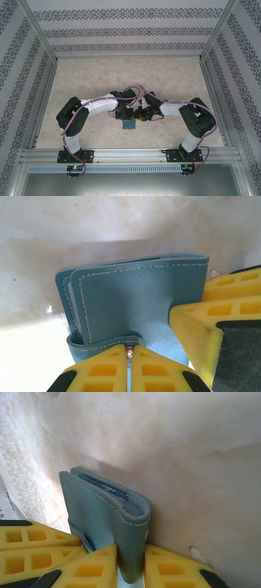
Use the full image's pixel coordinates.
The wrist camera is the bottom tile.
Where does the card holder at pixel (110,515) sit laterally compared with the fingertips?
1.0 centimetres to the left
Looking at the wrist camera feed, what's the up/down separation between the card holder at pixel (110,515) and the gripper's pointing line?
A) 2.8 centimetres down
B) 2.8 centimetres up
B)
